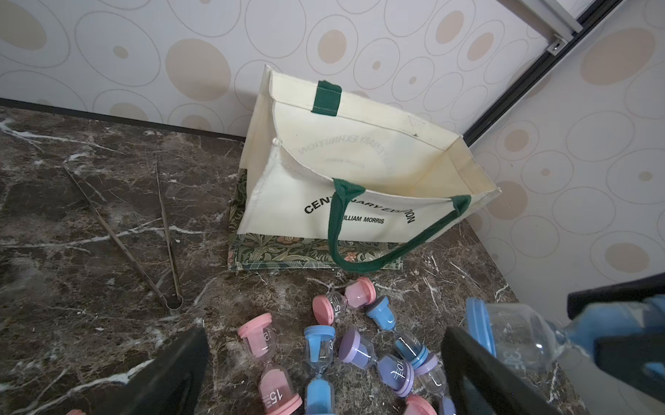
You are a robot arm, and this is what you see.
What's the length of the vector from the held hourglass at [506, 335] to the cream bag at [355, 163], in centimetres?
32.4
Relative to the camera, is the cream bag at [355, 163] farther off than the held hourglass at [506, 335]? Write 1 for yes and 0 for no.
1
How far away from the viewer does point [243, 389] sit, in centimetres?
28.8
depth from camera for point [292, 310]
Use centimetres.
36.6
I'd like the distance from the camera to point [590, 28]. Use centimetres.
56.5
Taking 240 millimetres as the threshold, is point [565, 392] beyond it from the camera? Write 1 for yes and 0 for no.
1
